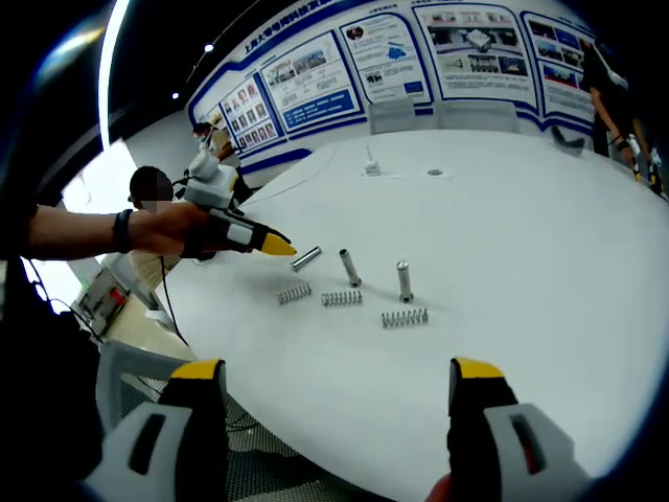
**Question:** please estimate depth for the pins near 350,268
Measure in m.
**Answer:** 0.278 meters.

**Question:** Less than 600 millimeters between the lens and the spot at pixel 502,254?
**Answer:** Yep.

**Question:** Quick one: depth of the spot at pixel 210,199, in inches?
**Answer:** 9.9 inches.

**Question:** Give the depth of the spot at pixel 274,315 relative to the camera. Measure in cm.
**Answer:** 30.5 centimeters.

